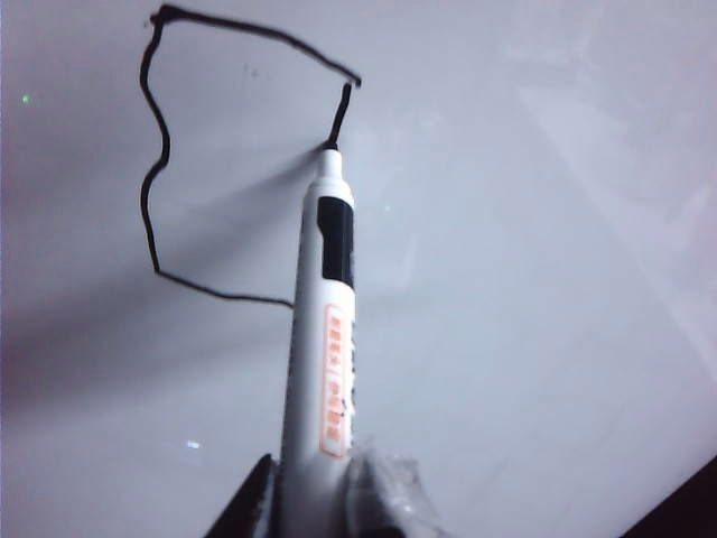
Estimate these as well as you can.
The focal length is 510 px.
Estimate depth: the surface at (85,262).
Answer:
20.4 cm
Estimate depth: the surface at (440,299).
Answer:
19.2 cm
Estimate depth: the surface at (464,126).
Answer:
15.5 cm
Estimate depth: the surface at (120,356).
Answer:
23.3 cm
Estimate depth: the surface at (481,211).
Answer:
17.0 cm
